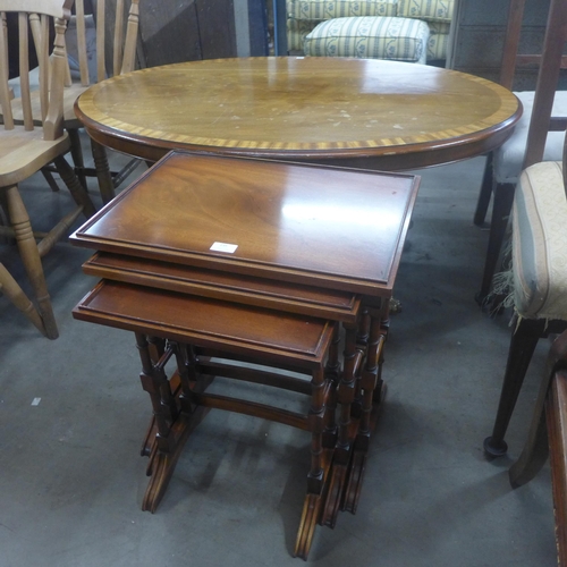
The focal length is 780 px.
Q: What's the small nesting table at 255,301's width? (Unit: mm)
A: about 549 millimeters
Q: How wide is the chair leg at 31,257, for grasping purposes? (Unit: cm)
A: about 4.5 centimeters
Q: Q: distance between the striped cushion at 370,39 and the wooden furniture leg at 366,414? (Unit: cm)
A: about 222.5 centimeters
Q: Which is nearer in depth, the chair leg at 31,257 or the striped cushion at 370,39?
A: the chair leg
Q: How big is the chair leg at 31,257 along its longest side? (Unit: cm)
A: about 40.0 centimeters
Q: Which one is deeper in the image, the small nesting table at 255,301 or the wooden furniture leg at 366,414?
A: the wooden furniture leg
